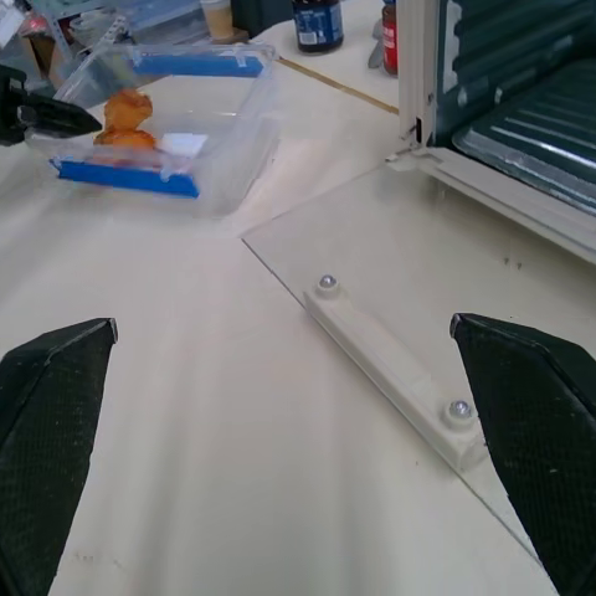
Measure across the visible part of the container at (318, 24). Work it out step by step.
Physical span ≈ 5.7 cm
Endpoints: (295, 27), (342, 23)
Apparent span = √((342 − 295)² + (27 − 23)²) = 47 px
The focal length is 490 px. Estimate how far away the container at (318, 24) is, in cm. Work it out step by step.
Distance from the camera = focal length × physical span / apparent span = 490 × 5.7 / 47 = 59.4 cm
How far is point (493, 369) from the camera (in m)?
0.087
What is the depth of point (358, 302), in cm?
29.9
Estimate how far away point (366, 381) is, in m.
0.258
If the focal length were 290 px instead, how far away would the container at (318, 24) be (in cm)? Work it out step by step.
Distance from the camera = focal length × physical span / apparent span = 290 × 5.7 / 47 = 35.2 cm
